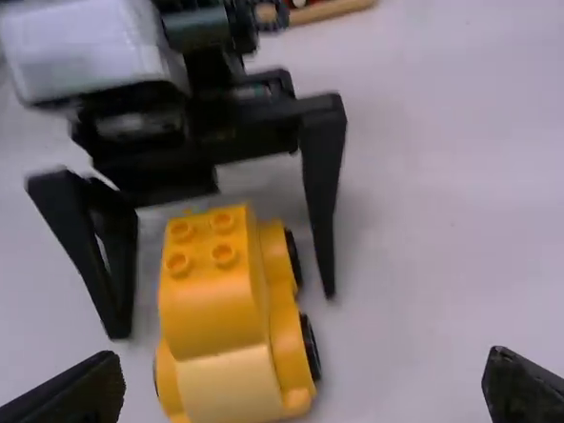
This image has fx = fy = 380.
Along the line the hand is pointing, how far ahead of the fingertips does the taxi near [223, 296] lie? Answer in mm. 32 mm
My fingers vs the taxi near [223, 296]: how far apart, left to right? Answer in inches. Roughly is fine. Left 1 in
